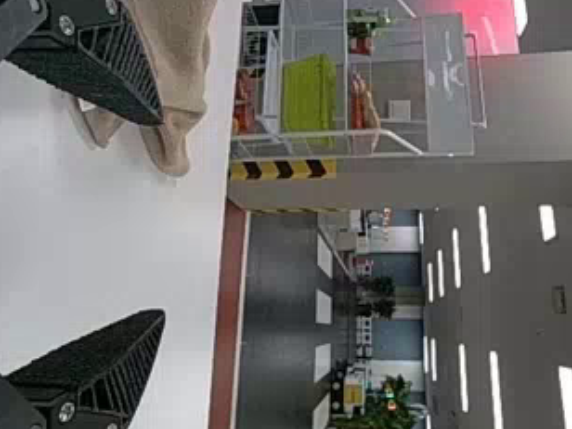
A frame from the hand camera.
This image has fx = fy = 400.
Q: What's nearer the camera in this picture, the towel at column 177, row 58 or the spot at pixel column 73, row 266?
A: The spot at pixel column 73, row 266
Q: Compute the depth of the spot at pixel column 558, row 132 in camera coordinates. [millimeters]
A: About 2009 mm
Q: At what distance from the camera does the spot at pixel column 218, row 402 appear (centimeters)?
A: About 263.4 cm
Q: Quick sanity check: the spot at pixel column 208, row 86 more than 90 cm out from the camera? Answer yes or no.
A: No
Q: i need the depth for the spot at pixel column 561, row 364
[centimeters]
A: About 349.5 cm
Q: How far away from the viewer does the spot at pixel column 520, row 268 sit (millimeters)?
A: About 4569 mm
